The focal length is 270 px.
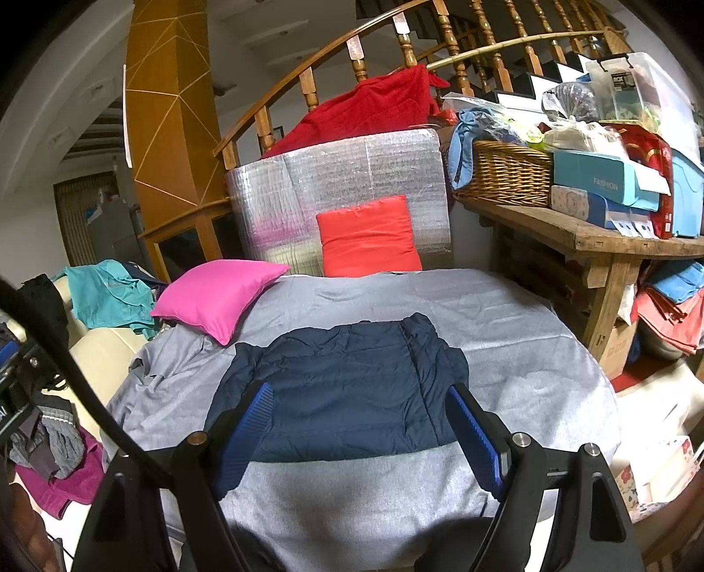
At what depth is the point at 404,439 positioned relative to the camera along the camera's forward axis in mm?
364

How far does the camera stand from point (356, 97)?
2.994ft

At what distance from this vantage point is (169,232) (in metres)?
1.00

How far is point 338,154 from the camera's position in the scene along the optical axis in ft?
3.39

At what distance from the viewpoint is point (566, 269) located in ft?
2.35

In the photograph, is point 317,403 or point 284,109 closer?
point 317,403

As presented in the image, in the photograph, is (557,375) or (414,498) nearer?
(414,498)

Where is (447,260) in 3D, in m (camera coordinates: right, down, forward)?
(0.430, -0.236, 1.226)

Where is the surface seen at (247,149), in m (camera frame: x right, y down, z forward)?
(-0.556, -0.818, 1.129)

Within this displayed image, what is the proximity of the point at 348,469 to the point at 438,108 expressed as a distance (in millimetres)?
1290

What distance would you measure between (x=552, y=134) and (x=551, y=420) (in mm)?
770

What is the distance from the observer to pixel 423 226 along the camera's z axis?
115.6cm

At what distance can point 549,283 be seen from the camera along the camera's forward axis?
0.87 meters

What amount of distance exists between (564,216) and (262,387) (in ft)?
2.60

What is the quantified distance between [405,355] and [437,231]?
85.0 centimetres

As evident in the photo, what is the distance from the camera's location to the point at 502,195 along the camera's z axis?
2.309 feet

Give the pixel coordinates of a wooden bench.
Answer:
[593,237]

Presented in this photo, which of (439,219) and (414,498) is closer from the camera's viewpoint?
(414,498)
